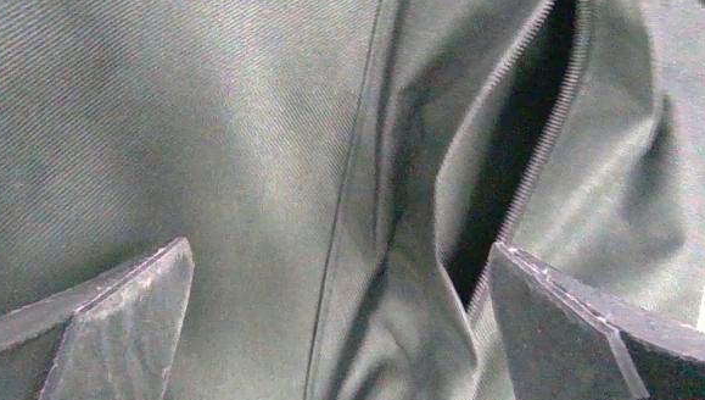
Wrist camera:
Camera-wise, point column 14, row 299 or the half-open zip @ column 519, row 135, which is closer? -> Comparing how far point column 14, row 299 and the half-open zip @ column 519, row 135 are from the camera, the nearer is point column 14, row 299.
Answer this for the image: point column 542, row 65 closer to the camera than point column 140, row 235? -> No
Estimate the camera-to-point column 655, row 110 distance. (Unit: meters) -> The z-distance from the camera to point column 655, row 110 is 0.199 m.
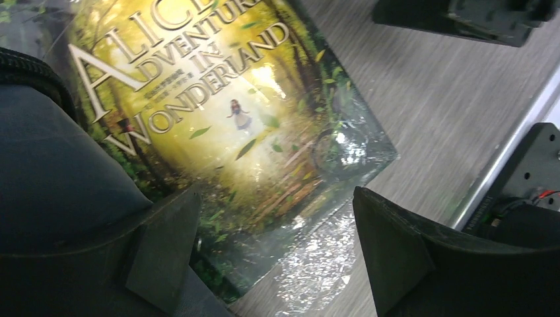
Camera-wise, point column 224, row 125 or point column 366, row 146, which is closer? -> Comparing how far point column 224, row 125 and point column 366, row 146 are from the camera, the nearer is point column 224, row 125.
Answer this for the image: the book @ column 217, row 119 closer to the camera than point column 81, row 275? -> No
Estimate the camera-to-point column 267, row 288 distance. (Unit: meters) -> The z-distance from the camera to point column 267, row 288 is 0.197 m.
